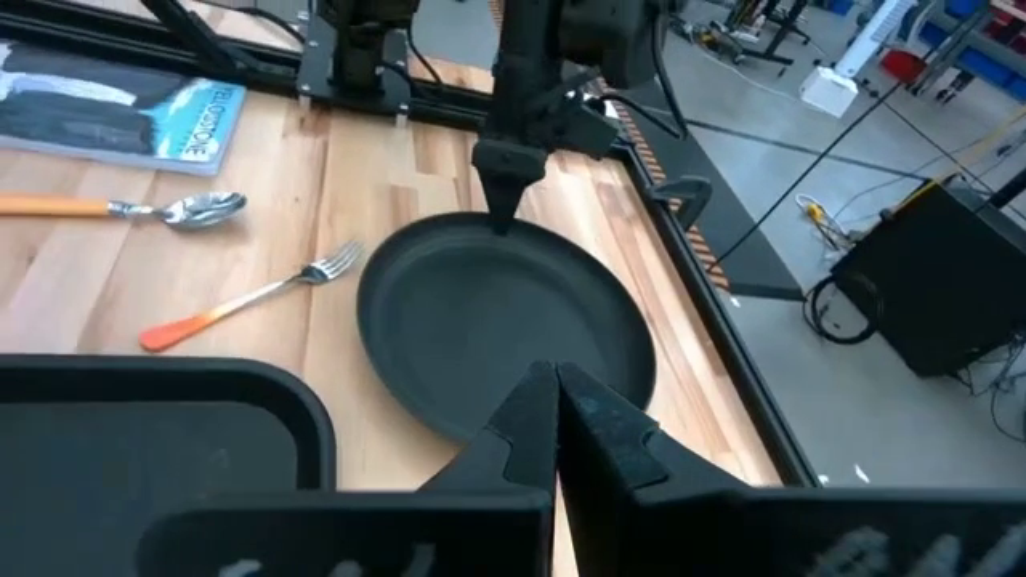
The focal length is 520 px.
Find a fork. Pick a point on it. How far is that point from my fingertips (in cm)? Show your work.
Where the fingertips would meet: pixel (560, 381), depth ≈ 10.9 cm
Fork: pixel (326, 270), depth ≈ 43.6 cm
Forward = object depth - fingertip depth = 43.6 - 10.9 = 32.7 cm
Right of the fingertips ≈ -16.5 cm
Down from the fingertips ≈ -3.8 cm
Straight-line distance = √(forward² + right² + down²) = √(32.7² + (-16.5)² + (-3.8)²) = 36.8 cm
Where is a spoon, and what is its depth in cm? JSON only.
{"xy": [204, 209], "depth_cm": 43.0}
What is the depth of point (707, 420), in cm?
46.4
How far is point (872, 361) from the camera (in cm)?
212.3
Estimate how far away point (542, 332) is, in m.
0.463
